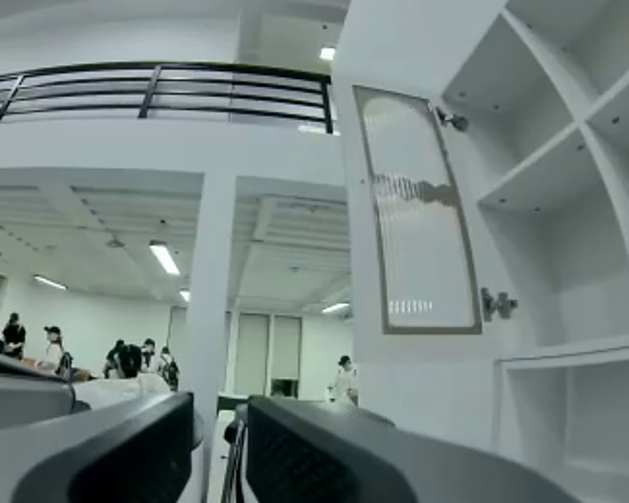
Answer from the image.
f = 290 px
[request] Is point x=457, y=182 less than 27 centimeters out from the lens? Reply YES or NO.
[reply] NO
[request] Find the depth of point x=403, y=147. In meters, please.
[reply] 0.626 meters
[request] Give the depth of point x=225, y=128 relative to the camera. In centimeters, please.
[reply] 182.8 centimeters
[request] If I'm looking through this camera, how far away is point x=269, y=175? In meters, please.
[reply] 1.820 meters
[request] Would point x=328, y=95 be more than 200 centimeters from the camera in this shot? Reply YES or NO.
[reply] YES
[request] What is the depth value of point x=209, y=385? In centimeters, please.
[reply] 136.8 centimeters
